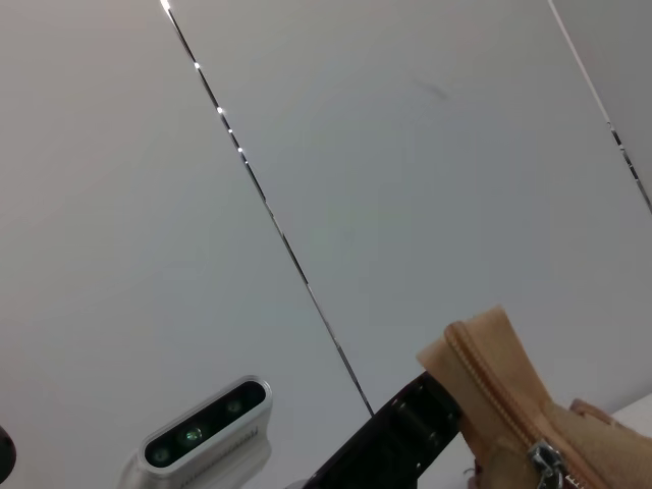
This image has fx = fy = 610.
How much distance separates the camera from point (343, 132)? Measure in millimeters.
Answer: Approximately 718 mm
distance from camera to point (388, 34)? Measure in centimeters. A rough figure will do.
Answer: Approximately 72 cm
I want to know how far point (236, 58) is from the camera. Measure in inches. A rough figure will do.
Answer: Approximately 28 in
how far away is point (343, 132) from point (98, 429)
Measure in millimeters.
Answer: Approximately 439 mm
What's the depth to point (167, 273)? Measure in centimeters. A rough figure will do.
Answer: Approximately 71 cm
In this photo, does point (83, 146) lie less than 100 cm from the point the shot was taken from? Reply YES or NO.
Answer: YES
